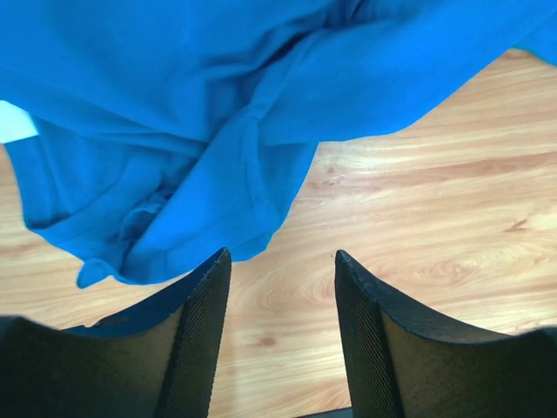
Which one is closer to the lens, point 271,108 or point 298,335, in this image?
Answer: point 271,108
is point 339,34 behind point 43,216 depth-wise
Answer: no
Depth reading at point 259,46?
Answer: approx. 20.5 centimetres
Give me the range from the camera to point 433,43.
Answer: approx. 22.4 centimetres
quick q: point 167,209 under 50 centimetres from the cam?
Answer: yes
